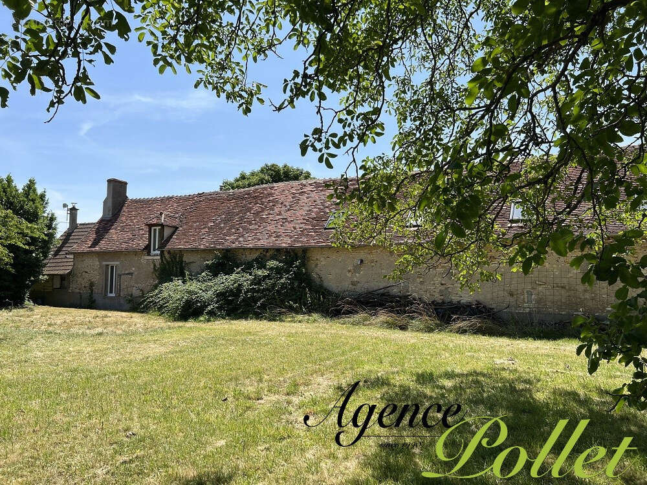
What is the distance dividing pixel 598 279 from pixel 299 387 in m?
4.36

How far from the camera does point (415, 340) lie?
1017cm

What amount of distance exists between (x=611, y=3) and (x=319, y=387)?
4936 mm

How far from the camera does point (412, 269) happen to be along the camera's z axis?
712 centimetres

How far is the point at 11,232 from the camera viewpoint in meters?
12.7

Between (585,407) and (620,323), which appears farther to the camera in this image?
(585,407)

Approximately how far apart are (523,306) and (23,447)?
41.2 ft

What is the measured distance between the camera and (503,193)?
2916 millimetres

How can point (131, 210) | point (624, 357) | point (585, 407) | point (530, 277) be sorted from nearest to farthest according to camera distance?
1. point (624, 357)
2. point (585, 407)
3. point (530, 277)
4. point (131, 210)

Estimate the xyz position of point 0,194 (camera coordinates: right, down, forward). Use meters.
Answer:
(-13.97, -2.08, 19.14)

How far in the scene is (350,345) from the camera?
9.09m

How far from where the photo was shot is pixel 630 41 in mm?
2674

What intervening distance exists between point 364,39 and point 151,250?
18.0 meters

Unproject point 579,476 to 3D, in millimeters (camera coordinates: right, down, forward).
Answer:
(1897, 1739, 3283)

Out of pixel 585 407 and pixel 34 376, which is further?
pixel 34 376

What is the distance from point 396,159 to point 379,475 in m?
3.23

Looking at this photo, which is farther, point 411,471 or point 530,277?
point 530,277

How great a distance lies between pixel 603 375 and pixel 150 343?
29.1 feet

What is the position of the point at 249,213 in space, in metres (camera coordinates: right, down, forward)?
(-3.40, -1.35, 20.33)

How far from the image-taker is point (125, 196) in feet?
84.6

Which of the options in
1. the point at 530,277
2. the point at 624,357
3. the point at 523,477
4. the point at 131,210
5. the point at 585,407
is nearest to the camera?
the point at 624,357

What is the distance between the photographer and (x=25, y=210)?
19734 mm

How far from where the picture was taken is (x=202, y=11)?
4.82 m
